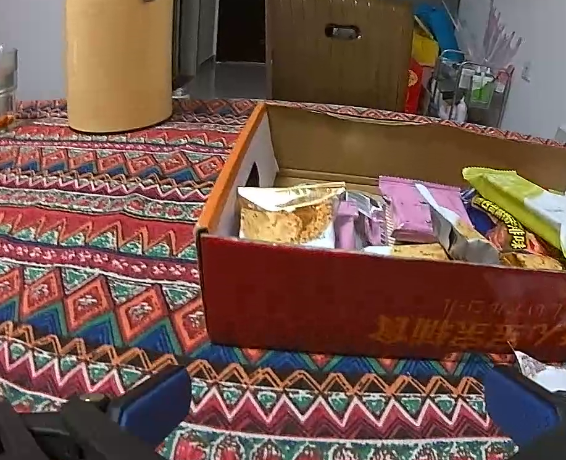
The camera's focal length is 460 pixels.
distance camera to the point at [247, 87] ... 3.719 metres
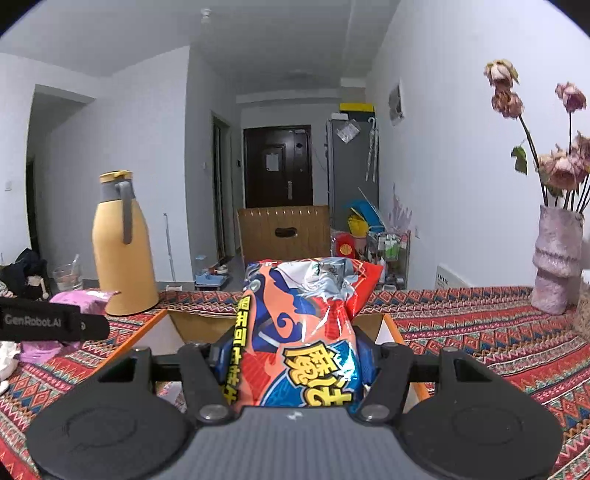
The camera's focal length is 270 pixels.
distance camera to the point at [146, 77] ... 2.189 metres
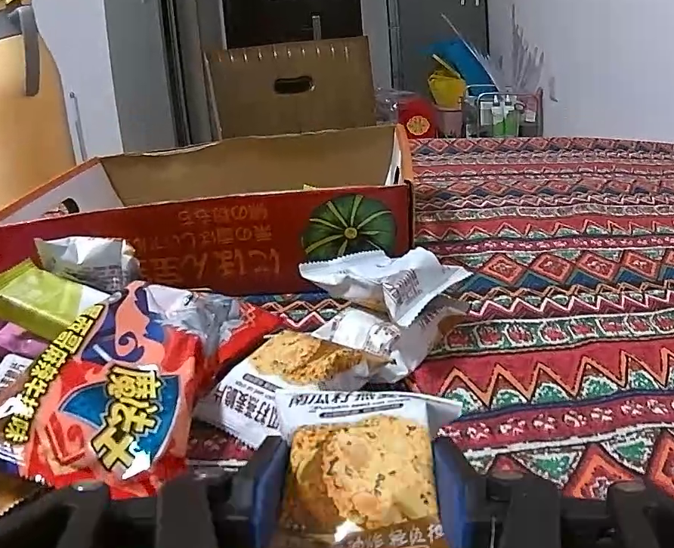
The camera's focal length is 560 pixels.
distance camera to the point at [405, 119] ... 2.017 metres
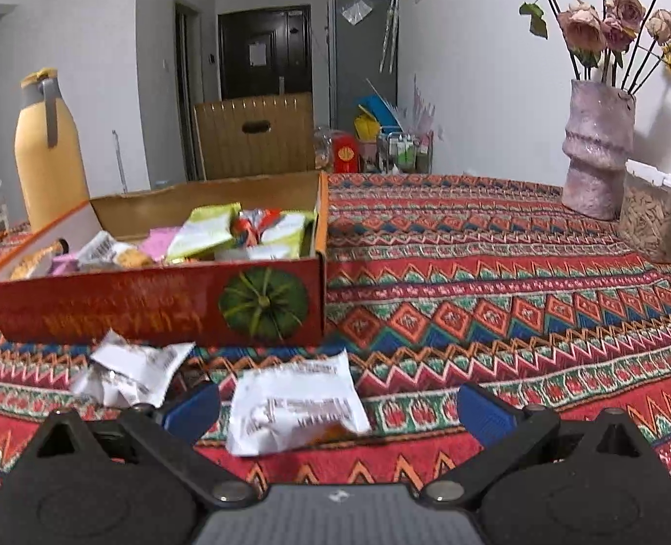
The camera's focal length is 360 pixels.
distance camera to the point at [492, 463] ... 0.060 metres
